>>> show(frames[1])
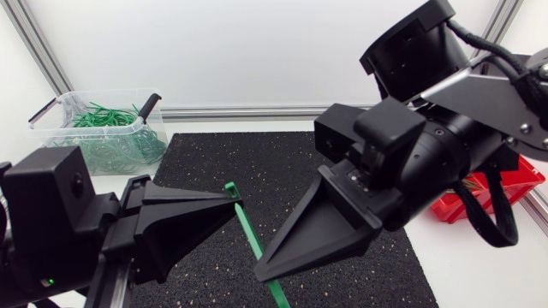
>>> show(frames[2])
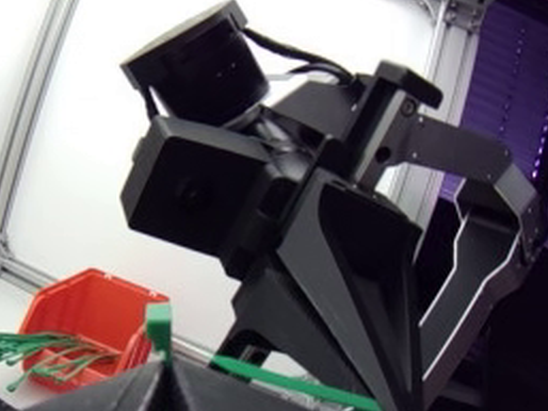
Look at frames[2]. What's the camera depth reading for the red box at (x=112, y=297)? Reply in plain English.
Its depth is about 72.2 centimeters.
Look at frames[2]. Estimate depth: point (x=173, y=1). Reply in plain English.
Close to 84.0 centimeters.
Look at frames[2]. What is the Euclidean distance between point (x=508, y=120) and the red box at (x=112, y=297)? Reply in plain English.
I get 241.0 centimeters.
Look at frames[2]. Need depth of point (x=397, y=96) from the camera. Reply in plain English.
It's roughly 17.1 centimeters from the lens.
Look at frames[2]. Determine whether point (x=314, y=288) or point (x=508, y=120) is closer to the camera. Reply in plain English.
Point (x=314, y=288) is closest.
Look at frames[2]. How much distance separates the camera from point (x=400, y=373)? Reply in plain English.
Point (x=400, y=373) sits about 13.1 centimeters away.
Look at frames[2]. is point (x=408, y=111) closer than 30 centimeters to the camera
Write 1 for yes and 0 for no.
1
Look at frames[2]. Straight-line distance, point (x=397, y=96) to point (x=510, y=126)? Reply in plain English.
approx 263.8 centimeters
